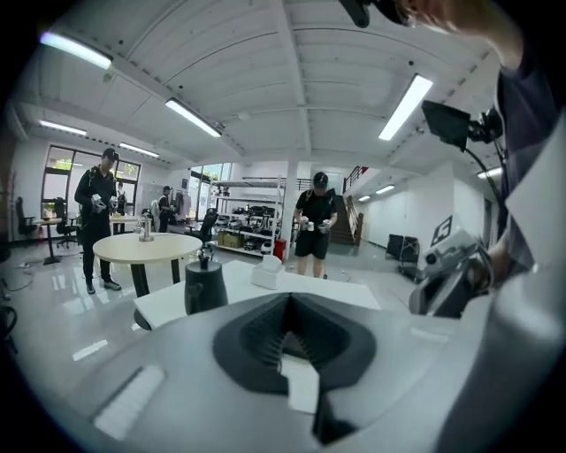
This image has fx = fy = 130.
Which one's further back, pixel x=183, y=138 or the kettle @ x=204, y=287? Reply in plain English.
Pixel x=183, y=138, it's more distant.
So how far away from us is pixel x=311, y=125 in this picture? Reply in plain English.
2.17 m, roughly.
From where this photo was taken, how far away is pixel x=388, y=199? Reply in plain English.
That's 4.49 m.
